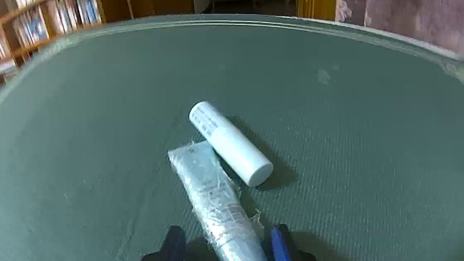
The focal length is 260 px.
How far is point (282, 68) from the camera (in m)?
0.227
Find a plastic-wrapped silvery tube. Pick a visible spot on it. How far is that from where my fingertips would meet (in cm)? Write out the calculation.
Where the fingertips would meet: at (229, 237), depth ≈ 12.9 cm
Plastic-wrapped silvery tube: at (230, 235), depth ≈ 11.3 cm
Forward = object depth - fingertip depth = 11.3 - 12.9 = -1.6 cm
Right of the fingertips ≈ 0.1 cm
Down from the fingertips ≈ -0.5 cm
Distance = √(forward² + right² + down²) = √((-1.6)² + 0.1² + (-0.5)²) = 1.7 cm
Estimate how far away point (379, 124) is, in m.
0.174
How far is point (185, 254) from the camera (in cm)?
12.8
